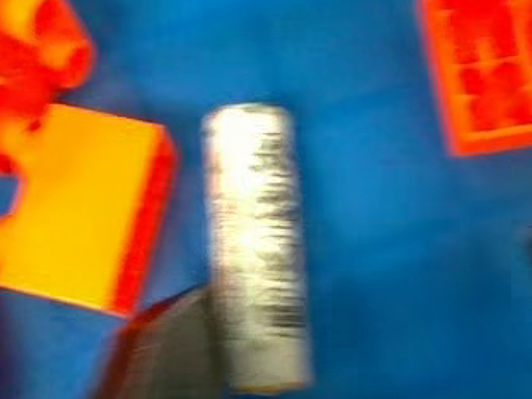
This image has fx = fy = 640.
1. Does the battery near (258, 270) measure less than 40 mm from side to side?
yes
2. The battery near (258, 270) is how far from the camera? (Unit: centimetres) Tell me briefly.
From the viewpoint of this photo, the battery near (258, 270) is 10.5 cm away.
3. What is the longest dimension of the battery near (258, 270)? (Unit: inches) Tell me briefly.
Measured along its longest side, the battery near (258, 270) is about 1.9 in.
